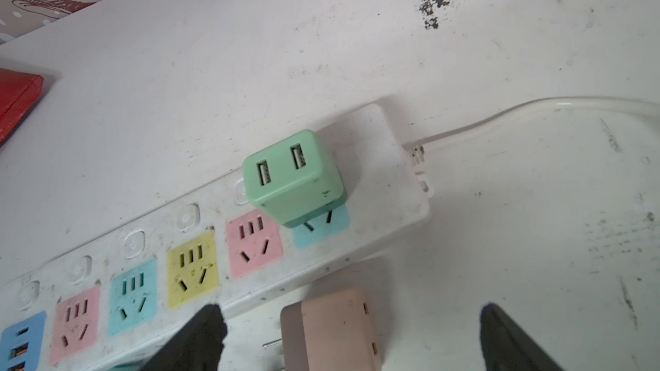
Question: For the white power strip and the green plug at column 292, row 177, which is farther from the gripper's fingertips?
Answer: white power strip

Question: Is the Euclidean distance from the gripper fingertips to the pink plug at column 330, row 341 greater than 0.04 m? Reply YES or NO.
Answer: YES.

